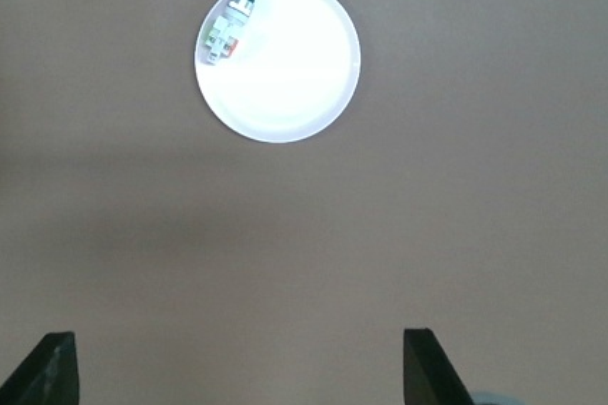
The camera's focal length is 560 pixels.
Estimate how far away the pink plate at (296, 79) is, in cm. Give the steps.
Actual size ≈ 18.4 cm
Edges: (195, 59), (359, 59)
Apparent size = 359 − 195 = 164 px
Distance from the camera = focal length × actual size ÷ apparent size = 560 × 18.4 ÷ 164 = 62.8 cm
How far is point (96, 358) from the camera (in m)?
0.67
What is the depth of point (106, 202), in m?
0.65
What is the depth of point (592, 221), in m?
0.67
